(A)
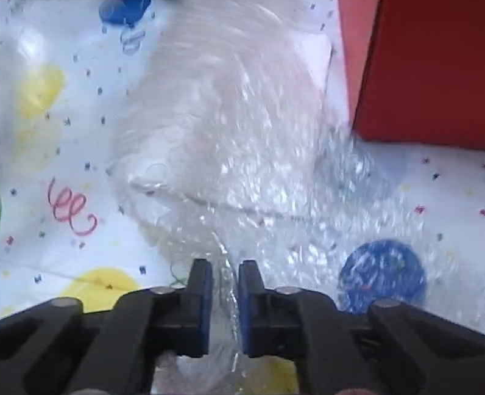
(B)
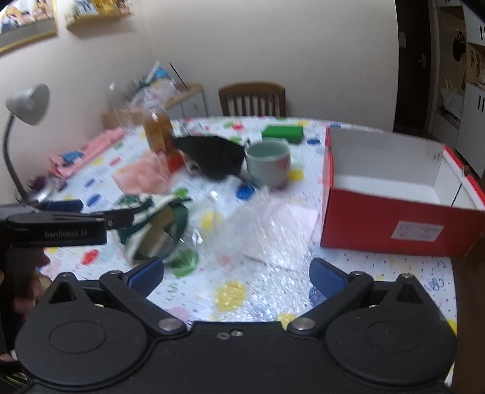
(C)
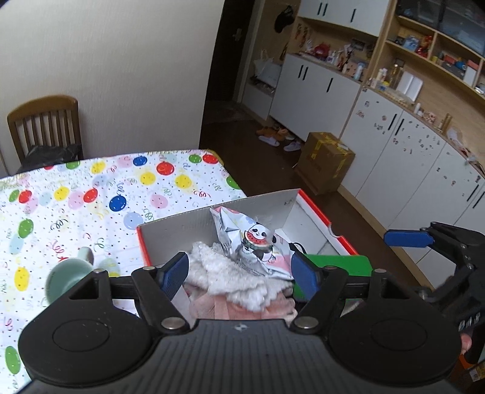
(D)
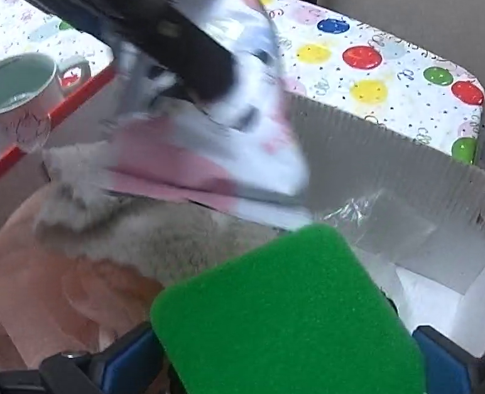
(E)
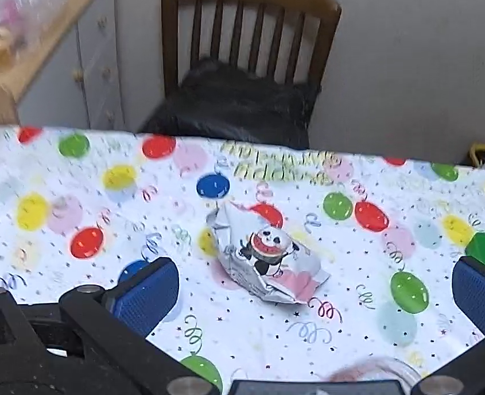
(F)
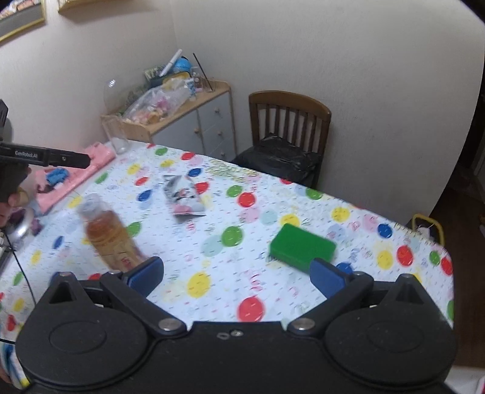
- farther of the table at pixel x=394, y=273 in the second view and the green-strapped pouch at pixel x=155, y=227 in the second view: The green-strapped pouch
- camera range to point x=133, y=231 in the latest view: 18 inches
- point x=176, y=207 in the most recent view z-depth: 18 inches
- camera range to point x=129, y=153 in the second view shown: 27 inches
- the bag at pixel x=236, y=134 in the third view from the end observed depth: 6 inches
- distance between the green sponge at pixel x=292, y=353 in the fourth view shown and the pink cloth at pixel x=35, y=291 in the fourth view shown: 5 inches
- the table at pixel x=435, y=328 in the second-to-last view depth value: 15 inches
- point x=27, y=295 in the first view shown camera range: 7 inches
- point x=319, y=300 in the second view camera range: 10 inches
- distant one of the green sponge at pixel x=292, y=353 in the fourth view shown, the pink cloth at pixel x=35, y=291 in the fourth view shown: The pink cloth
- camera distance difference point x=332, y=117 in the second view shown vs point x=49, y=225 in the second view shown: 43 inches
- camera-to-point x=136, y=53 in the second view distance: 42 inches
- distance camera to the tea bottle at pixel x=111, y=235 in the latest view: 11 inches
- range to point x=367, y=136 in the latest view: 35 inches
